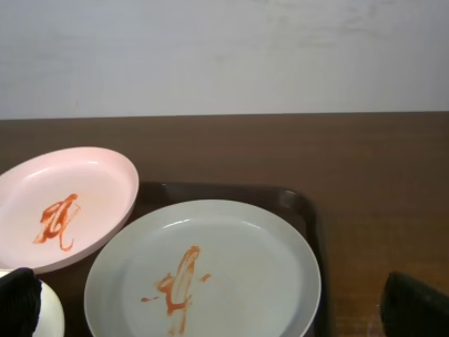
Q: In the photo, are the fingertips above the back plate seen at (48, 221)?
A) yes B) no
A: B
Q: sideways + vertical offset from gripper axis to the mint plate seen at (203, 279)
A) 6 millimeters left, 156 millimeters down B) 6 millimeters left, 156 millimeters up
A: A
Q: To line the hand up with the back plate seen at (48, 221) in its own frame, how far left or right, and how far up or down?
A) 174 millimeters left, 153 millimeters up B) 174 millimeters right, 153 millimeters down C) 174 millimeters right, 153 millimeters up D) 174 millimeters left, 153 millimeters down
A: D
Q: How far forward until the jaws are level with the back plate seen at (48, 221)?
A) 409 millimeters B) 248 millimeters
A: B
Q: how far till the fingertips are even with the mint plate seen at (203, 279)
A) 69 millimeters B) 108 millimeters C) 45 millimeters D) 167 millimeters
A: D
